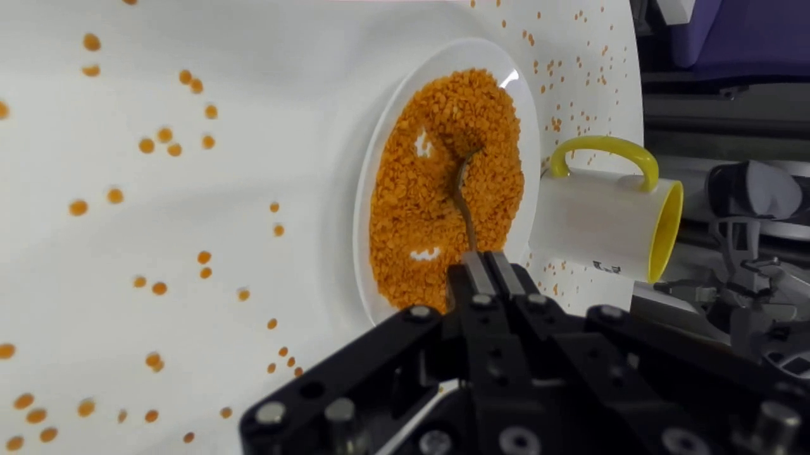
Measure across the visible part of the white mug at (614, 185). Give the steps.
True size ≈ 9.9 cm
Endpoints: (591, 266), (628, 141)
Apparent size = √((628 - 591)² + (266 - 141)²) = 130 px
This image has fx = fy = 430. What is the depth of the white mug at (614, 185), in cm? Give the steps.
Distance = focal length · true size / apparent size = 430 · 9.9 / 130 = 32.7 cm
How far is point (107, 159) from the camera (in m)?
0.132
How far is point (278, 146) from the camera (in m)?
0.175
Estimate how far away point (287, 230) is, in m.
0.186
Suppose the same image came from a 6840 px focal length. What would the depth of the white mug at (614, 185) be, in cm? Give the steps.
Distance = focal length · true size / apparent size = 6840 · 9.9 / 130 = 520.9 cm
